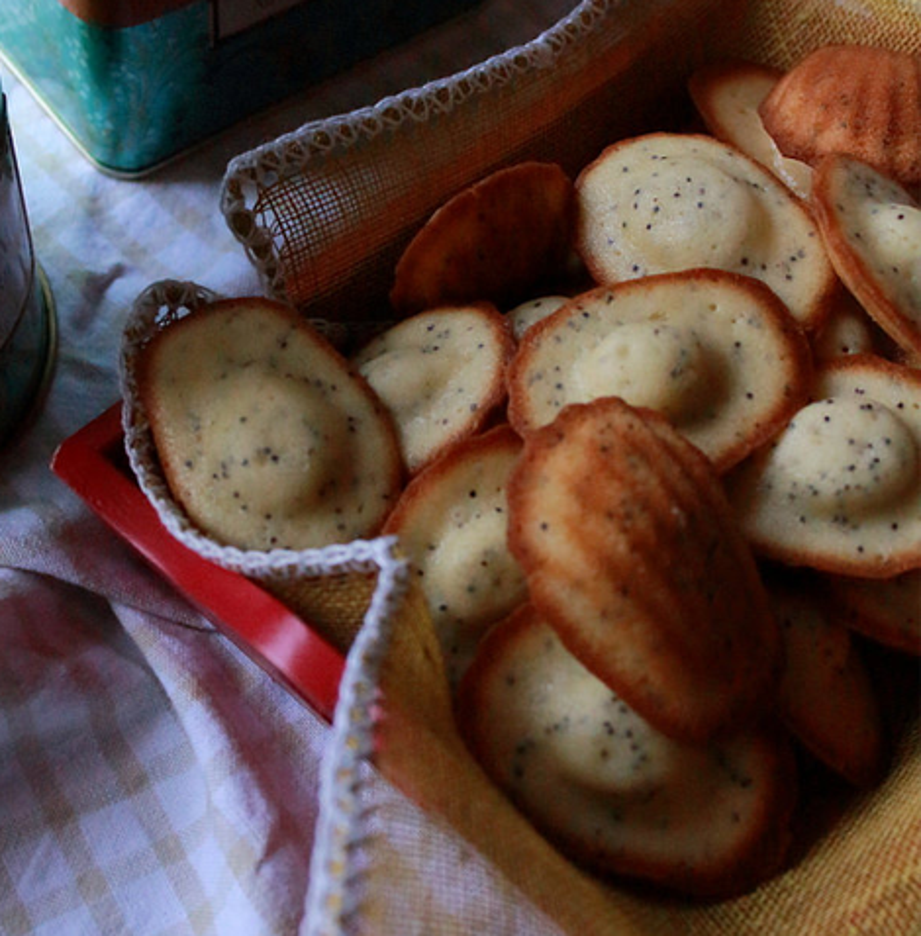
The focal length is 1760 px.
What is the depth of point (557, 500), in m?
0.348
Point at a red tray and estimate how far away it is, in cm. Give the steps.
Pixel: (196, 572)
Endpoints: (67, 439), (334, 702)
Size in the image = sqrt((334 - 67)**2 + (702 - 439)**2) = 375 px
Actual size ~ 7.9 cm
Depth = focal length * actual size / size in the image = 1760 * 7.9 / 375 = 37.1 cm
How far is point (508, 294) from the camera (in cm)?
44.0
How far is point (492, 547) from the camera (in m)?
0.373
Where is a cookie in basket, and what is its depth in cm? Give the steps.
Pixel: (645, 566)
Endpoints: (559, 418), (735, 727)
Size in the image = sqrt((735 - 559)**2 + (727 - 418)**2) = 356 px
Actual size ~ 7.1 cm
Depth = focal length * actual size / size in the image = 1760 * 7.1 / 356 = 35.1 cm
